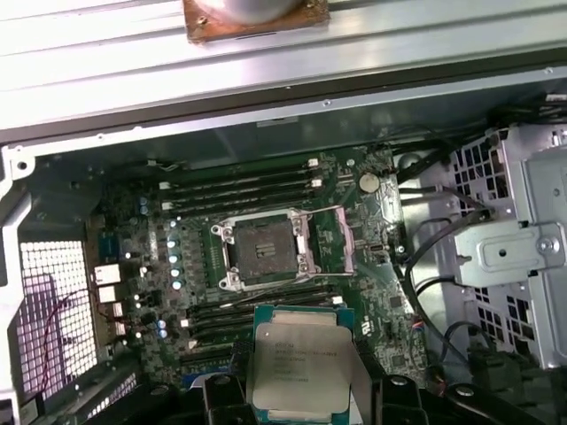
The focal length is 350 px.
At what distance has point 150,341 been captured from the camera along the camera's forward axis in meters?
0.351

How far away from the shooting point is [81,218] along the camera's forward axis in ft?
0.968

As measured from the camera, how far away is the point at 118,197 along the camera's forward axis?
358 millimetres

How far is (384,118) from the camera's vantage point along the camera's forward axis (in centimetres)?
26.9

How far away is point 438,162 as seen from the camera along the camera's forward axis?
37.8cm

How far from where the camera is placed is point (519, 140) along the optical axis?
28.0cm

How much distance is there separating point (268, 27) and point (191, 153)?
0.179m

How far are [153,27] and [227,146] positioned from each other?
20.0 centimetres

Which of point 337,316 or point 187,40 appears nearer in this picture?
point 337,316

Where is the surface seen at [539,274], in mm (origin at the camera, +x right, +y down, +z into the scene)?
(205, 46, 276)

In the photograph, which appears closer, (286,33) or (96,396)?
(96,396)

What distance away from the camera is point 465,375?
34.7 centimetres

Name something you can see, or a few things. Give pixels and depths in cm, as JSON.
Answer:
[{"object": "socket", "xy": [267, 252], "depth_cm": 35.3}, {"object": "cpu", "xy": [301, 367], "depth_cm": 15.3}]

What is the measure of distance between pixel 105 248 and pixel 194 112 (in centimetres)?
20.4

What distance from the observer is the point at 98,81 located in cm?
38.6

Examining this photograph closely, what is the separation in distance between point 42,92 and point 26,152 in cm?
23.0

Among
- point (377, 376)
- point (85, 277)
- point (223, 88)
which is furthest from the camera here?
point (223, 88)

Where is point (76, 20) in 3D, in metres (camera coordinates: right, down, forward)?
(-0.230, -0.219, 0.390)
